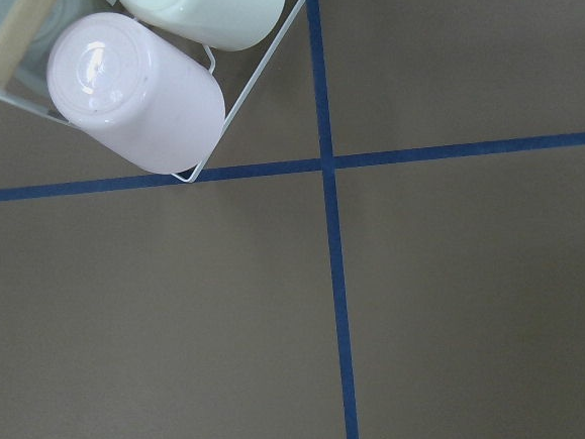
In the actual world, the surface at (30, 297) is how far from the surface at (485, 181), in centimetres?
approx. 38.8 centimeters
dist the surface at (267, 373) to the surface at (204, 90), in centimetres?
approx. 23.6 centimeters
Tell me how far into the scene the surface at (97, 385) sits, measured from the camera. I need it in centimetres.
approx. 39.4 centimeters
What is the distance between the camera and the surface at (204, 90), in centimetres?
approx. 27.1 centimeters
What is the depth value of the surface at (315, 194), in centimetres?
approx. 38.3 centimeters
